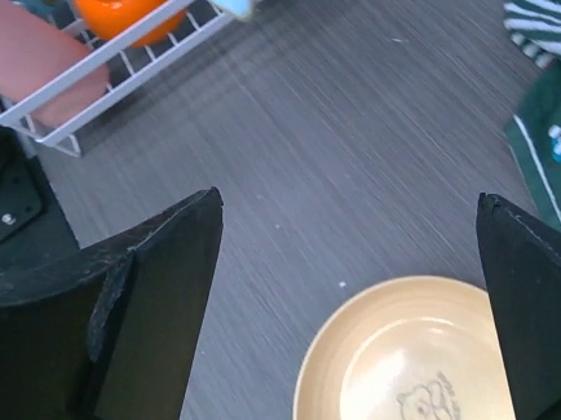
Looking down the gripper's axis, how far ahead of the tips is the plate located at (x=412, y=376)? 3.0 cm.
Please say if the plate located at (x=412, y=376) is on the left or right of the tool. Right for the plate located at (x=412, y=376).
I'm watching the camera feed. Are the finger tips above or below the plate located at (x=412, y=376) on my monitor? In the photo, the finger tips are above the plate located at (x=412, y=376).
